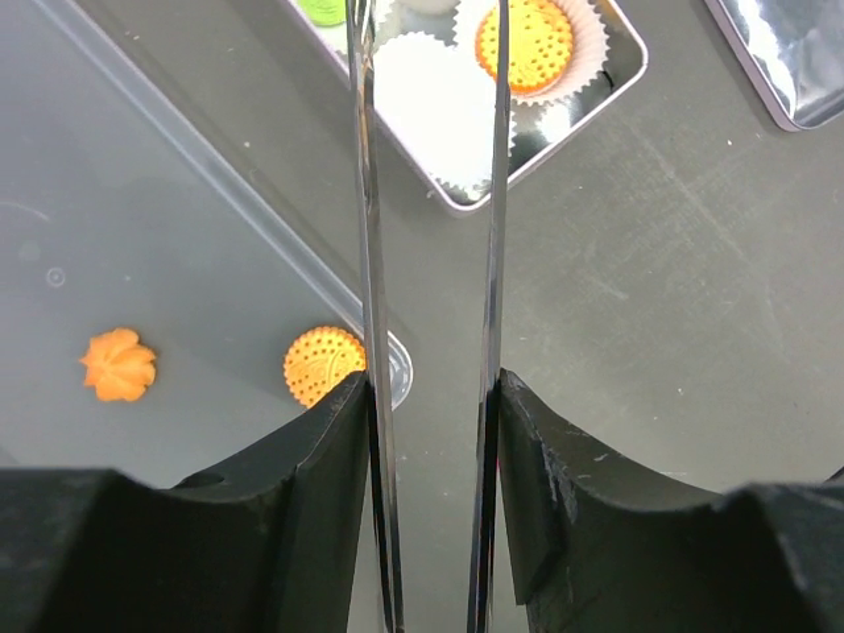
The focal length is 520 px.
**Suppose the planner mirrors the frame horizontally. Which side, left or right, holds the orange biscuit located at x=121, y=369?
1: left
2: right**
2

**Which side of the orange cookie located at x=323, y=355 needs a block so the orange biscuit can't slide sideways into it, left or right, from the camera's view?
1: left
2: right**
1

